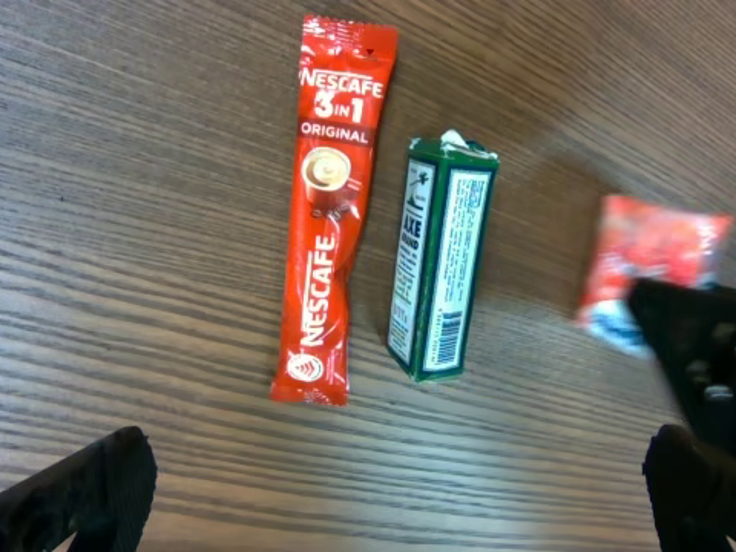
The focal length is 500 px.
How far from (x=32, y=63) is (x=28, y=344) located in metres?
0.10

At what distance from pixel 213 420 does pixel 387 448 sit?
0.09 m

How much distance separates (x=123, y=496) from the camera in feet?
0.29

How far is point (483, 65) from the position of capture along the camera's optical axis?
206 millimetres

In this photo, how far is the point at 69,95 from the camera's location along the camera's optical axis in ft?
0.56

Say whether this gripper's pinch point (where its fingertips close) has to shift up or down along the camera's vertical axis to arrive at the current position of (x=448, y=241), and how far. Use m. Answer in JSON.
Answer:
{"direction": "up", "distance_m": 0.047}

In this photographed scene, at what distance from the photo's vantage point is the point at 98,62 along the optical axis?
16.9 cm

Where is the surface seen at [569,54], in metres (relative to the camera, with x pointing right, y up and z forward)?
(0.091, 0.099, 0.216)

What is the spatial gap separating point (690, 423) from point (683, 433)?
0.13m

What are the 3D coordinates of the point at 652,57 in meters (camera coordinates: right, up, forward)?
(0.137, 0.106, 0.229)

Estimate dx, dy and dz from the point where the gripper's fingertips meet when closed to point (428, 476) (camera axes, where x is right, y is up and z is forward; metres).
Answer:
(0.028, -0.078, 0.181)

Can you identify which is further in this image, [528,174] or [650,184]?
[650,184]

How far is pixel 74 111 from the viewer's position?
0.17 metres

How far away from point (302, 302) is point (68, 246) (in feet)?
0.28

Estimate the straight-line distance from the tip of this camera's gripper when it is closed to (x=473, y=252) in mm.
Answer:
116

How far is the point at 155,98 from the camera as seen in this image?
17.7 cm

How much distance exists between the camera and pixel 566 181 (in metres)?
0.24

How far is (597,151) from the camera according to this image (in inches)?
9.35

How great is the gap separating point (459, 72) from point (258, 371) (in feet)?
0.51

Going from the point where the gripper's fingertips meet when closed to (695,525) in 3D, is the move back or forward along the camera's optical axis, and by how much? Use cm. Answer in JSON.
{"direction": "back", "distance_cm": 1.7}

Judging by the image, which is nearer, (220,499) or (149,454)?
(149,454)

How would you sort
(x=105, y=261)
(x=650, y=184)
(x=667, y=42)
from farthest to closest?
(x=650, y=184)
(x=667, y=42)
(x=105, y=261)

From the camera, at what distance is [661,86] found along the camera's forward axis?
0.24m

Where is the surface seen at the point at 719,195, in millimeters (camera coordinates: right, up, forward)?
(204, 47, 273)

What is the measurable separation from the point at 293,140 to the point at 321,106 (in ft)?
0.06

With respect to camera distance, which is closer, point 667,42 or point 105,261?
point 105,261

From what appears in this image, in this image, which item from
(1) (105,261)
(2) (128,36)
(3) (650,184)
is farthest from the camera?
(3) (650,184)
